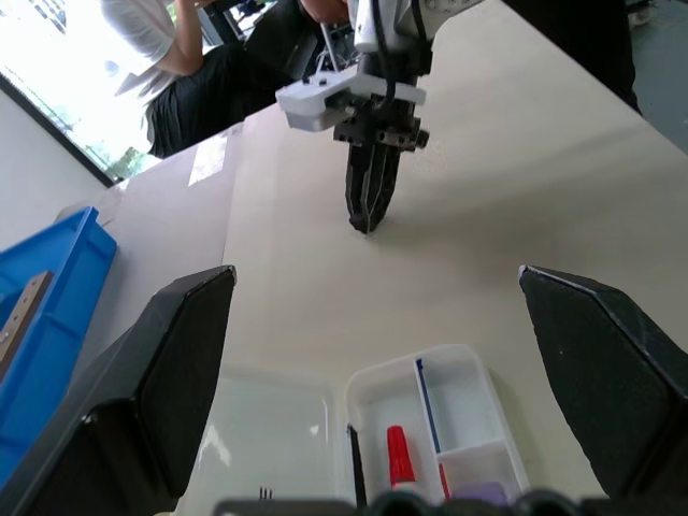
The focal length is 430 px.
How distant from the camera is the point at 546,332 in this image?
0.300 feet

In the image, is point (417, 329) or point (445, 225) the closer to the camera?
point (417, 329)

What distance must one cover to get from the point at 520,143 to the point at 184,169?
0.495 meters

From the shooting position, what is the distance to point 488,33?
1.650ft

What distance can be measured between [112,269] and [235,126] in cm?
28.7

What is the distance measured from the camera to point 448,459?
221 millimetres

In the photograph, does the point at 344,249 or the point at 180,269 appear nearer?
the point at 344,249

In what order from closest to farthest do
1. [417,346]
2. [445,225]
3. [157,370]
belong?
1. [157,370]
2. [417,346]
3. [445,225]

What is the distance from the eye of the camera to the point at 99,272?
0.519 m

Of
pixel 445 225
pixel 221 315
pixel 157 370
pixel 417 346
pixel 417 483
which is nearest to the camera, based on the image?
pixel 157 370

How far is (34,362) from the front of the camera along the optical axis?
38.8 cm

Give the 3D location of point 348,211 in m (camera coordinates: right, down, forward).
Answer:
(0.005, -0.042, 0.364)

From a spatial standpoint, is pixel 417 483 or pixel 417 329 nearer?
pixel 417 483

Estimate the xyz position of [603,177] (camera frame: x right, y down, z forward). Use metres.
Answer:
(0.185, -0.058, 0.296)

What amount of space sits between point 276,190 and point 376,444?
0.319 m

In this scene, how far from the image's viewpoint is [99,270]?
0.521 m

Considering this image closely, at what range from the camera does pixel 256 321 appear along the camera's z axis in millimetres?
360

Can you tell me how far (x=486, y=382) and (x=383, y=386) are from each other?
0.212 feet

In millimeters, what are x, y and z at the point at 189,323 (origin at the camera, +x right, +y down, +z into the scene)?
(-27, 11, 75)

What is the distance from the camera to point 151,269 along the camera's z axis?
499 mm

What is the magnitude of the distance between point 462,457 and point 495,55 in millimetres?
426

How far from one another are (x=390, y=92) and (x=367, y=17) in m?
0.050

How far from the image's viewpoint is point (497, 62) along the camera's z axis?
17.89 inches
